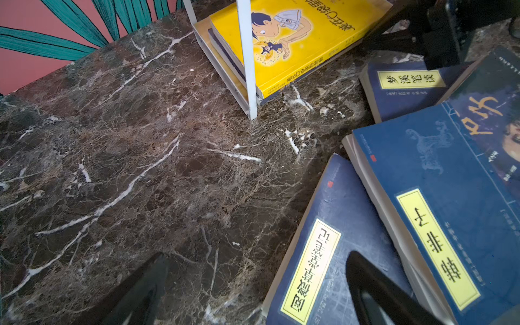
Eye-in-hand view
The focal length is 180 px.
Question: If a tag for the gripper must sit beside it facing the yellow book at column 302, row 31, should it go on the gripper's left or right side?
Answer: Right

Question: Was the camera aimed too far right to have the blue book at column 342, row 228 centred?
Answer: No

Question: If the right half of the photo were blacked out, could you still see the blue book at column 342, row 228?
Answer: No

